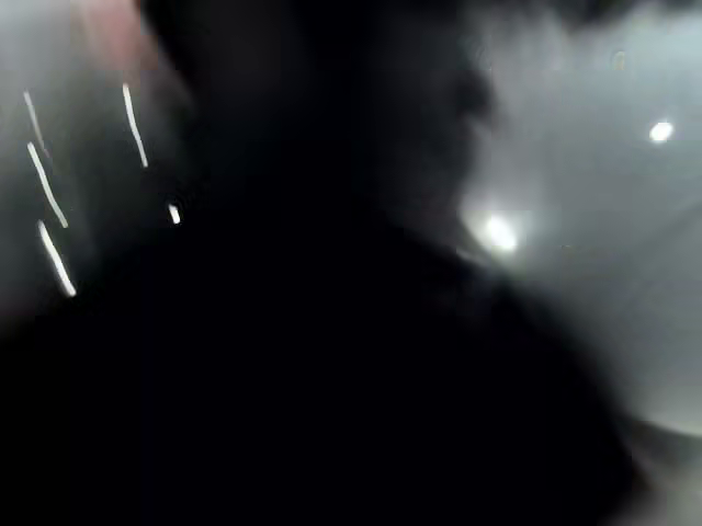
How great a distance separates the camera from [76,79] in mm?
122

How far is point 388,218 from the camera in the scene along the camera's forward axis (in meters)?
0.075

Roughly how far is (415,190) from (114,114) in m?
0.070

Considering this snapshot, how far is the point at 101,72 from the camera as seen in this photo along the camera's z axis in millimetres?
123

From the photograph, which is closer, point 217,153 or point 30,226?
point 217,153

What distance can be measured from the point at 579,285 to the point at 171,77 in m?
0.095

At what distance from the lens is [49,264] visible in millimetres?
97

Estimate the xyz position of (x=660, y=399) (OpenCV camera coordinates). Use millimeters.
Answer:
(53, 20, 60)

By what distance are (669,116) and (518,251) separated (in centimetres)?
4.8

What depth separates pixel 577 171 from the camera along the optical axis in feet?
0.215

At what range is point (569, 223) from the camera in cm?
6.8

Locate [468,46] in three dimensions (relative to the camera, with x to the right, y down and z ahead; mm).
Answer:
(21, -45, 65)

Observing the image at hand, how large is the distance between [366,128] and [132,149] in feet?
0.180

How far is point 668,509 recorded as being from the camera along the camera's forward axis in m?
0.072

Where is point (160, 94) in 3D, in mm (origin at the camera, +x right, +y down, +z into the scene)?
(-42, -40, 73)

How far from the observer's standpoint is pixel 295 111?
7.0 cm

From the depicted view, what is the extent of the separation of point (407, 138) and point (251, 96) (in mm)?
33

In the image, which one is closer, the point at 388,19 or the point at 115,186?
the point at 388,19

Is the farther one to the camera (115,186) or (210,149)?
(115,186)

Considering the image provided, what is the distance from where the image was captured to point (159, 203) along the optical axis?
78 mm

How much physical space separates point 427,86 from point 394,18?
20 millimetres
